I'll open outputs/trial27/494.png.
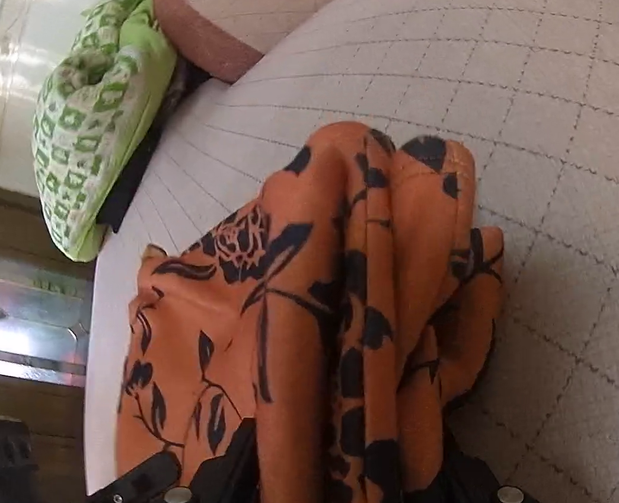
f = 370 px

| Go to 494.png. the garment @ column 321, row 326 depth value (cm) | 8.1 |
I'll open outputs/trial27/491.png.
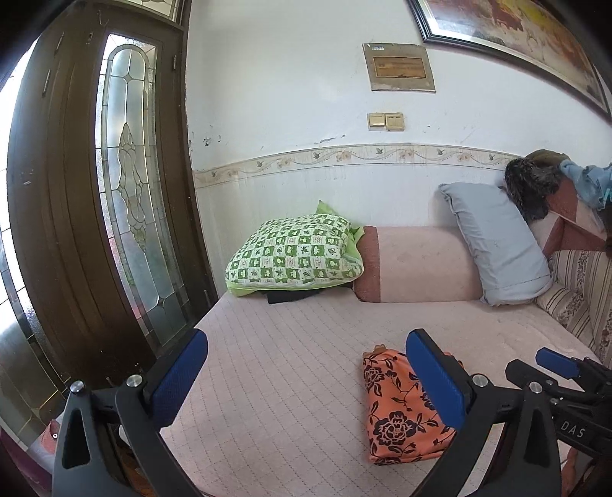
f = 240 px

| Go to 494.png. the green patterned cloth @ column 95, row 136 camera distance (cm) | 43.4 |
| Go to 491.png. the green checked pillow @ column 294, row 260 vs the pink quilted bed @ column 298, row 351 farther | green checked pillow |
